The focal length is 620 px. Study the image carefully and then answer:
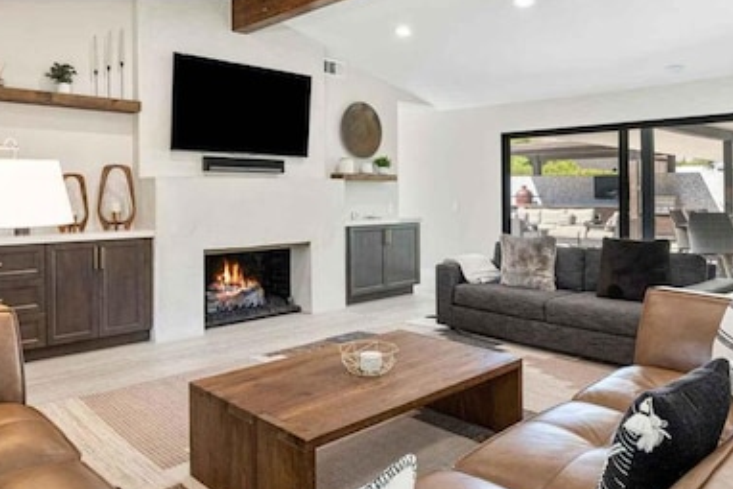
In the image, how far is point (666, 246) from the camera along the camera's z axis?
449cm

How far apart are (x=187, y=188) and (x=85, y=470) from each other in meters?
3.52

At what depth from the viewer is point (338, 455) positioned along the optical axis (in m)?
2.90

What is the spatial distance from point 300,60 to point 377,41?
2.61ft

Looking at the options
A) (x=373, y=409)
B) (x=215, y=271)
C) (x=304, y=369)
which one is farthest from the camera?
(x=215, y=271)

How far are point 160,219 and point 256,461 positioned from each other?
10.1 feet

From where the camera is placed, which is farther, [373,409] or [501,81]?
[501,81]

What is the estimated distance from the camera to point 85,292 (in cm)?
453

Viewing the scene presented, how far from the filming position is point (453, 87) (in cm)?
705

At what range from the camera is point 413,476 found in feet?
2.85

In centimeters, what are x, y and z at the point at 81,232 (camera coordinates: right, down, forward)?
(-221, -9, 471)

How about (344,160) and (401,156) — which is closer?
(344,160)

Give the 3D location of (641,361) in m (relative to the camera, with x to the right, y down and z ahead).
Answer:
(1.26, 0.53, 2.95)

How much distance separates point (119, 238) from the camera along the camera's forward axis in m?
4.71

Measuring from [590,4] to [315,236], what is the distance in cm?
317

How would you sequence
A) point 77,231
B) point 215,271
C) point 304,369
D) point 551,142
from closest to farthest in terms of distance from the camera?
point 304,369 → point 77,231 → point 215,271 → point 551,142

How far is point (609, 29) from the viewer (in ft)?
16.7

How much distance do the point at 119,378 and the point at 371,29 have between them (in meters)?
3.76

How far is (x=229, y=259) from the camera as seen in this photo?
5.89 m

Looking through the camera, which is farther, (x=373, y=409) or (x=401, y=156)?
(x=401, y=156)

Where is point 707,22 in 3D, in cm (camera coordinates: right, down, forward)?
(263, -173, 473)

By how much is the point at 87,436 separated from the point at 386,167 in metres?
4.52

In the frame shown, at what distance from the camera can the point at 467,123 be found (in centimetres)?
778
